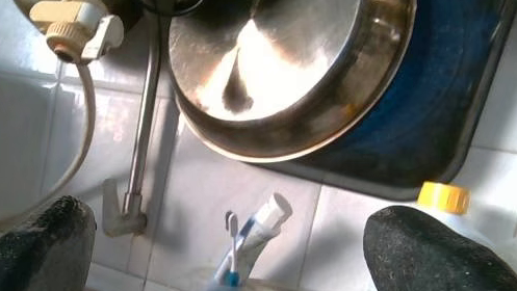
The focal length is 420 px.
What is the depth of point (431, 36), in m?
0.380
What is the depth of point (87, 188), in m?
0.571
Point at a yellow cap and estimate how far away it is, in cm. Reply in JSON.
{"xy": [442, 197], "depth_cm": 36.8}
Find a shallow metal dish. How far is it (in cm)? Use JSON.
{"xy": [296, 42], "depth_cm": 38.6}
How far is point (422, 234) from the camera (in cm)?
8.0
